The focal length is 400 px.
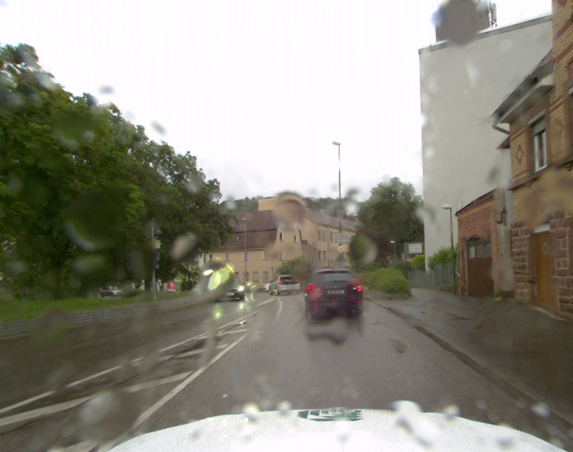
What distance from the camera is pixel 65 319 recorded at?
1145 centimetres

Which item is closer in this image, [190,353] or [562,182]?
[190,353]

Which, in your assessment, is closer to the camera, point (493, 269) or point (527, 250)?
point (527, 250)

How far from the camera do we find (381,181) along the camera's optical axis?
65452 millimetres

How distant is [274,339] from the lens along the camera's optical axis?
800cm

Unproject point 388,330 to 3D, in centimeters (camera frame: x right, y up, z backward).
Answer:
(238, -238, -882)

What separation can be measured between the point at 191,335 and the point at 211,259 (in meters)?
55.3

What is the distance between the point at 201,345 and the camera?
789cm

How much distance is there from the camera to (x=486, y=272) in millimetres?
13768

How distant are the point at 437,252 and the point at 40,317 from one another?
2429 centimetres

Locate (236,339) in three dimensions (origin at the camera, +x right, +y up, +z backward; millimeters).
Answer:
(-1025, -2375, -8300)

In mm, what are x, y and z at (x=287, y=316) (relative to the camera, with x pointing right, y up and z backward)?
(85, -2757, -11989)

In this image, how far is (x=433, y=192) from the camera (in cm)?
2830

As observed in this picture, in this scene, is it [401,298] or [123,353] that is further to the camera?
[401,298]

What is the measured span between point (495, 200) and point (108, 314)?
516 inches

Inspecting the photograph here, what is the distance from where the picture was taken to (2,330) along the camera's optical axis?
31.2 ft

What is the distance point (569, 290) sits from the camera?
27.1 ft

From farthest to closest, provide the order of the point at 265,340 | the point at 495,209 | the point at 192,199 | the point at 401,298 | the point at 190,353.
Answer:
the point at 192,199 > the point at 401,298 > the point at 495,209 > the point at 265,340 > the point at 190,353

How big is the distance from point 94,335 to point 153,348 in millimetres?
2896

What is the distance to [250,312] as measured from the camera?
46.1 ft

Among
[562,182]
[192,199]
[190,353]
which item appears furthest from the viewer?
[192,199]

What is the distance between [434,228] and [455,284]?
1124cm

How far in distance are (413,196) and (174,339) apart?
60.5 meters
